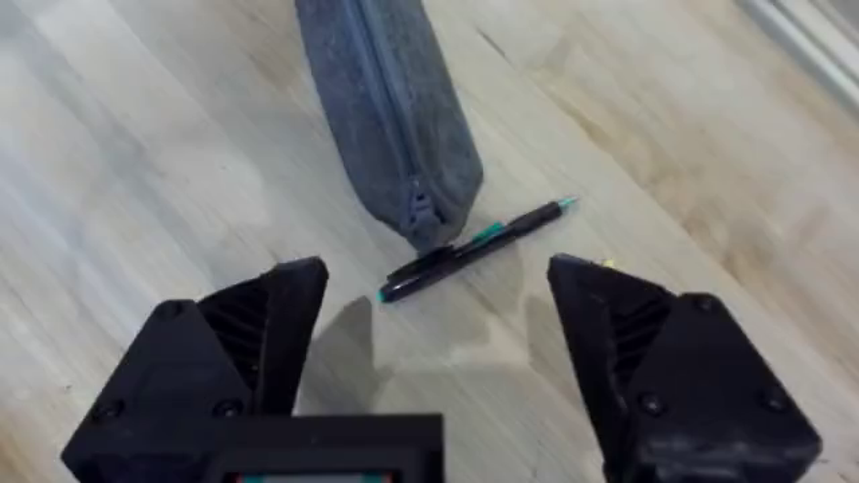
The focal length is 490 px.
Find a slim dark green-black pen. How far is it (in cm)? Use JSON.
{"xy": [473, 251], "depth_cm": 30.9}
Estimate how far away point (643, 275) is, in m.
0.320
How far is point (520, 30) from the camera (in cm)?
35.3
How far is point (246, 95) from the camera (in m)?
0.332
